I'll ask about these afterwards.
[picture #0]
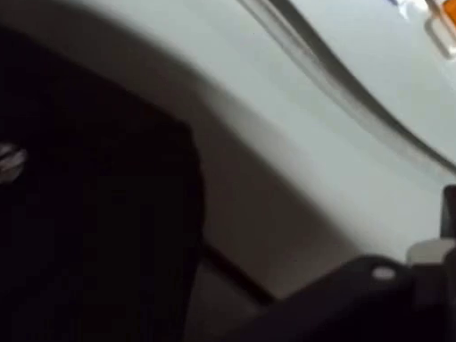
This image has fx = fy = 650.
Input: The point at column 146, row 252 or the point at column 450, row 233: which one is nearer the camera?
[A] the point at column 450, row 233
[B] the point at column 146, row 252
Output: [A] the point at column 450, row 233
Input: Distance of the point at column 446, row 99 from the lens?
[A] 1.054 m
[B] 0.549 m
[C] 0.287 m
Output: [C] 0.287 m
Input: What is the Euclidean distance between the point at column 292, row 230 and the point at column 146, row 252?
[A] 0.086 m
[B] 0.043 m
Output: [A] 0.086 m
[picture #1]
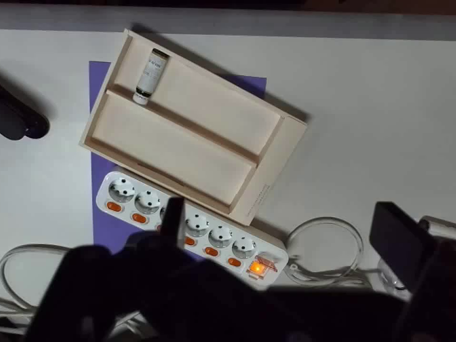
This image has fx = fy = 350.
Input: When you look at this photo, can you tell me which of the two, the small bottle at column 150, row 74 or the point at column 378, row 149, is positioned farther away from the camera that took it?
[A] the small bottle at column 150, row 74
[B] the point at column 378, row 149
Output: [B] the point at column 378, row 149
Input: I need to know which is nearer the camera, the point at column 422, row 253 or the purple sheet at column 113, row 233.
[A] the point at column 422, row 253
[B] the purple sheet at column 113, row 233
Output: [A] the point at column 422, row 253
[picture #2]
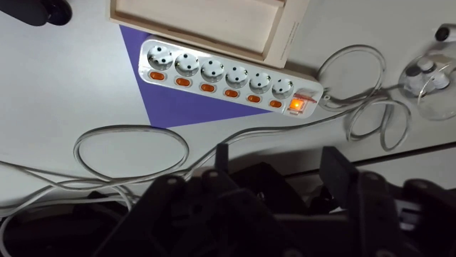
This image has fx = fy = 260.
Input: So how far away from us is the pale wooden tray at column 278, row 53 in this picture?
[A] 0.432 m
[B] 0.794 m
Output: [A] 0.432 m
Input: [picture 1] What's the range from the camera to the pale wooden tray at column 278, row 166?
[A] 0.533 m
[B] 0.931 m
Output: [A] 0.533 m
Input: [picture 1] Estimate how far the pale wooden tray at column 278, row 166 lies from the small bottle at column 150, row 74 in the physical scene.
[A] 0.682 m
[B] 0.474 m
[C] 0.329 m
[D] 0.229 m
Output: [D] 0.229 m
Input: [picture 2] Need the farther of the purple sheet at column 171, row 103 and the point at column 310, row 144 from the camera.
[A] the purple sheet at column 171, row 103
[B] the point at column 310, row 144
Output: [B] the point at column 310, row 144
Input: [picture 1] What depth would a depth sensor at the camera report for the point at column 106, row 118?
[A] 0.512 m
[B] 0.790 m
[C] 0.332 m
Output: [A] 0.512 m
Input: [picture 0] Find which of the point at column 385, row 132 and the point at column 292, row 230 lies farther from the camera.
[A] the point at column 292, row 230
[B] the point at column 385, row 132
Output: [A] the point at column 292, row 230
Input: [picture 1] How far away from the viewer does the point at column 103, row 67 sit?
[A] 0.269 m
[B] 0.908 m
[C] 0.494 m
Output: [C] 0.494 m
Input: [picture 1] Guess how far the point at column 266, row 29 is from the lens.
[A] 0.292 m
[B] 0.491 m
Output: [B] 0.491 m
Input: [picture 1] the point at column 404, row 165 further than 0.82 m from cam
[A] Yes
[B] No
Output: [B] No
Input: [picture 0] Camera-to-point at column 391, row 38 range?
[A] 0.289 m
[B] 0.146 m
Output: [A] 0.289 m
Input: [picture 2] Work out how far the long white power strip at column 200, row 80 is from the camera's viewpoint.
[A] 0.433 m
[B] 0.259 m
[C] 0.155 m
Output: [A] 0.433 m
